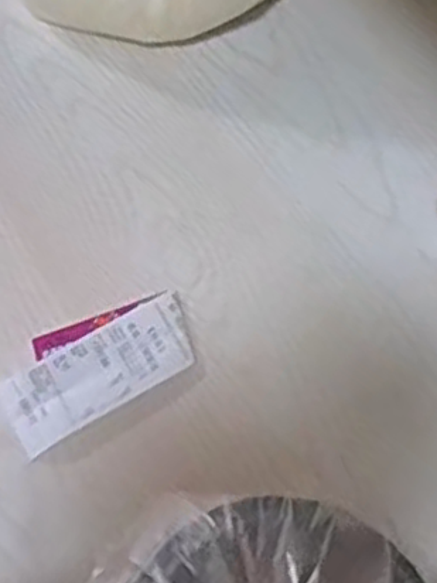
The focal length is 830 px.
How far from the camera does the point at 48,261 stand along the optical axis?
2.014 ft

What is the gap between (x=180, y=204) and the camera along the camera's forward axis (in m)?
0.632

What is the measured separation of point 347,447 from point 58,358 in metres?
0.199

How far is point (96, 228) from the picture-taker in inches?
24.61

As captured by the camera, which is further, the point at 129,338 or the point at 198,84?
the point at 198,84

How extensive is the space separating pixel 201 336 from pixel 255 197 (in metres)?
0.116

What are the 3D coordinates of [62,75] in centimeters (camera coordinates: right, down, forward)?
(-12.8, -17.7, 67.3)

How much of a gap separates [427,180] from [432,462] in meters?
0.204

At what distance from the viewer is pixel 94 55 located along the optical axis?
2.223 feet

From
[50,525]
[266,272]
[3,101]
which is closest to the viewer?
[50,525]

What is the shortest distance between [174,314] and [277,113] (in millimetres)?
187

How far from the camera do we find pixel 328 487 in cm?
55.7

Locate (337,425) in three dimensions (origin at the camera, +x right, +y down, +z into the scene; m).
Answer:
(0.079, 0.086, 0.570)

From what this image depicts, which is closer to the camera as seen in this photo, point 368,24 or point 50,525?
point 50,525

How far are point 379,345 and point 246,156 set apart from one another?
177 millimetres

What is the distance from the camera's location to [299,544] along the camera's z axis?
0.430 metres

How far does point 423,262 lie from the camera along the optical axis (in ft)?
1.981

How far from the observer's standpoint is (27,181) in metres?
0.643

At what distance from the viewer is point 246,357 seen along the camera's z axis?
581 mm

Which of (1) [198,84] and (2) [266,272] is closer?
(2) [266,272]

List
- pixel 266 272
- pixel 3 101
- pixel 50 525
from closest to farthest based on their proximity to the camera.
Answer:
pixel 50 525, pixel 266 272, pixel 3 101

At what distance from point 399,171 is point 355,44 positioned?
0.123 m

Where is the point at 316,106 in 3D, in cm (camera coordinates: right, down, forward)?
(7.9, -14.8, 65.8)
